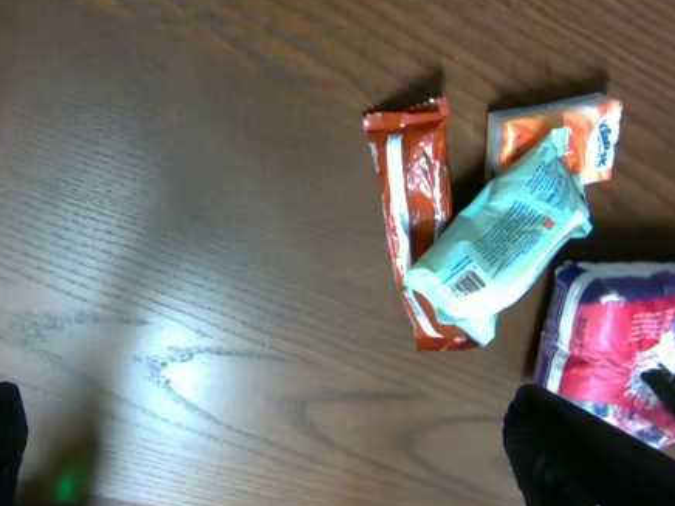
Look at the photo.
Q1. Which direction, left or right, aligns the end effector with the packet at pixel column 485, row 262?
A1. Right!

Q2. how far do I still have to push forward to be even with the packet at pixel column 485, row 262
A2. The packet at pixel column 485, row 262: 183 mm.

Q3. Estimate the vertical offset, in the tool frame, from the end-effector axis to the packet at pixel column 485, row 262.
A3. Move the gripper 70 mm down.

